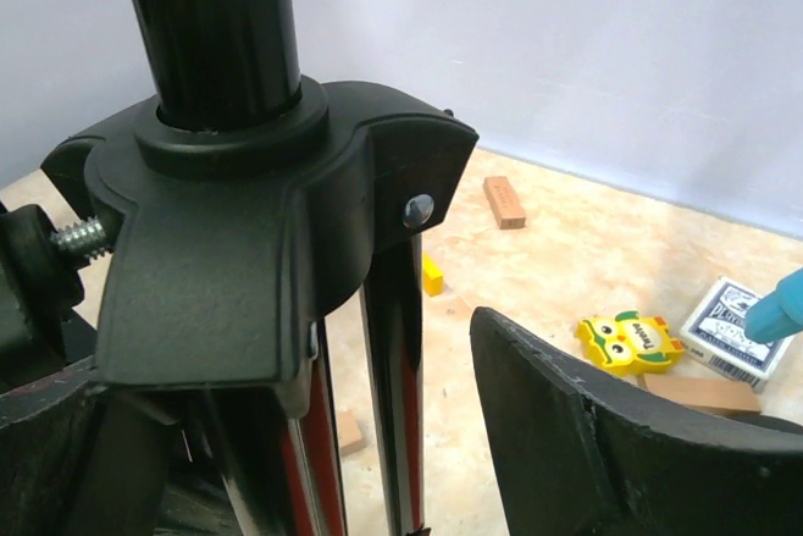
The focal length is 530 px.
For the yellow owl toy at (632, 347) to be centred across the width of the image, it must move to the left.
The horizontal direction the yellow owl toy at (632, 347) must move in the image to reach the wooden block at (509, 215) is left.
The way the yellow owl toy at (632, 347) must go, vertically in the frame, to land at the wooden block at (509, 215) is up.
